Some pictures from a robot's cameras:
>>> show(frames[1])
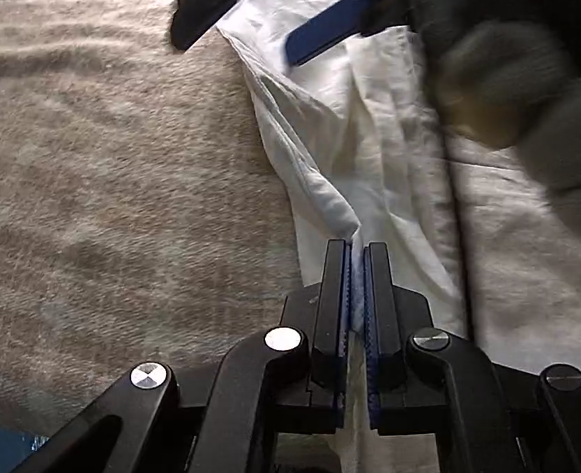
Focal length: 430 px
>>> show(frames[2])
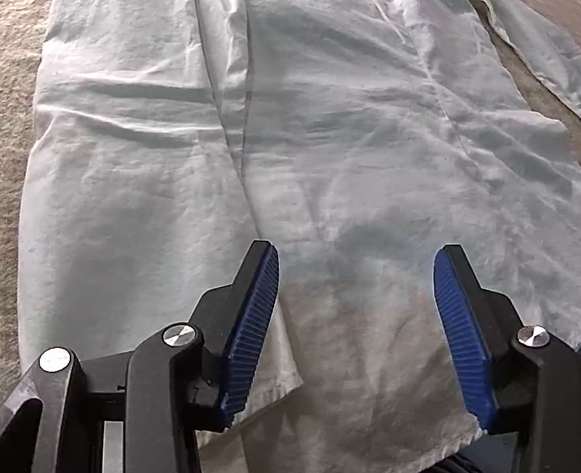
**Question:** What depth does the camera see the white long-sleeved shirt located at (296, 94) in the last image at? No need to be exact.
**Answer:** Roughly 23 cm.

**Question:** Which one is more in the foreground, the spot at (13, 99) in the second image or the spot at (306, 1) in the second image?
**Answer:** The spot at (13, 99) in the second image.

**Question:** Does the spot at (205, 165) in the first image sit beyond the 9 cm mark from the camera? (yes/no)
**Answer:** Yes.

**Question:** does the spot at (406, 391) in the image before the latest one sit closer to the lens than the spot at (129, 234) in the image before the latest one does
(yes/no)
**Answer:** Yes.

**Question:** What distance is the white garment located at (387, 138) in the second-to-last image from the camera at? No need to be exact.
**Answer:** Roughly 22 cm.

